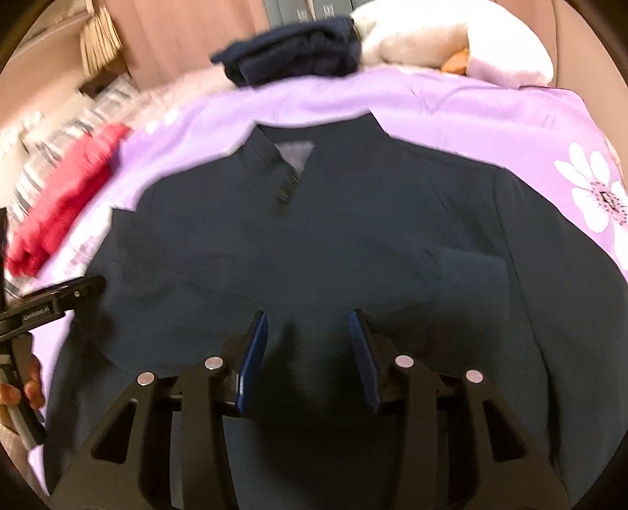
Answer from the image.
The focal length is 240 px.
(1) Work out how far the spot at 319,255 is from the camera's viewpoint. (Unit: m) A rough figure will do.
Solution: It's about 0.18 metres away.
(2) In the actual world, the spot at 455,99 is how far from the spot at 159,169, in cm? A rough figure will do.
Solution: Roughly 57 centimetres.
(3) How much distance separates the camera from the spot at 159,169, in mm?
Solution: Maybe 405 millimetres.
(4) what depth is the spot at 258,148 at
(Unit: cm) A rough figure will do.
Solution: I'd say 28 centimetres.
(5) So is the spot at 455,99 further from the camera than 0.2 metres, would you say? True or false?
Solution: true
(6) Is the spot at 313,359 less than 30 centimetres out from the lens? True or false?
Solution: true
